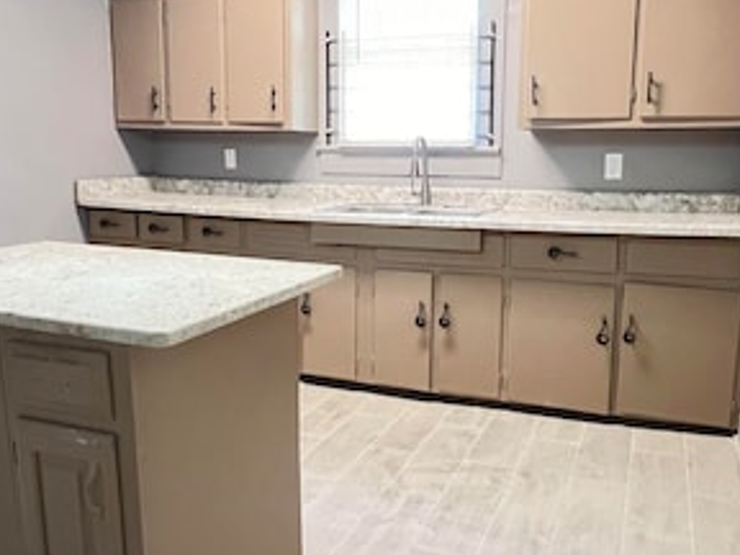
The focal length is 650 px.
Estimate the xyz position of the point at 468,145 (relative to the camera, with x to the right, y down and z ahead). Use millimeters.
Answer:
(552, -719, 3418)

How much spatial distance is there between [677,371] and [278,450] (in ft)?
5.94

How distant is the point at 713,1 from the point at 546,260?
4.21 ft

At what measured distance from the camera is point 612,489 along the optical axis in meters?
2.26

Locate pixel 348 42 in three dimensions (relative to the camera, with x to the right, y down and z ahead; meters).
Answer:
(-0.10, -1.34, 3.63)

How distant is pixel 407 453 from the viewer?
2.58 metres

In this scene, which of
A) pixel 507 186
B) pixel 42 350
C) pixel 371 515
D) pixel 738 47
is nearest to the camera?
pixel 42 350

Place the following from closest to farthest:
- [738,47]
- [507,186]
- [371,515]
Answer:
[371,515] < [738,47] < [507,186]

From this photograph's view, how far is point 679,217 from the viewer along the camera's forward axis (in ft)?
9.19

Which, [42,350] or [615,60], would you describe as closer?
[42,350]

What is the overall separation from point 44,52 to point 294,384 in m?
2.73

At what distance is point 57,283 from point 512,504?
1.57 meters

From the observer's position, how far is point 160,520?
1291 mm

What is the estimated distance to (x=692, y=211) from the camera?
2.95m

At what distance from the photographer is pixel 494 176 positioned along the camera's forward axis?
11.1 feet

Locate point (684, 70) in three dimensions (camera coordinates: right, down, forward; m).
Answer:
(1.37, -0.90, 2.65)

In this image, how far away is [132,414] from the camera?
1.21 meters

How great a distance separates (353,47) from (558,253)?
5.71 feet

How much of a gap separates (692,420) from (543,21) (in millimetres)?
1877

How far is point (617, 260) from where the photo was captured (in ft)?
8.68

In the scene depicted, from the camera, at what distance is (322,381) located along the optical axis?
338 centimetres

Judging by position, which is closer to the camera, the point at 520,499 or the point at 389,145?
the point at 520,499

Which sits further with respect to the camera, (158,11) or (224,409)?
(158,11)
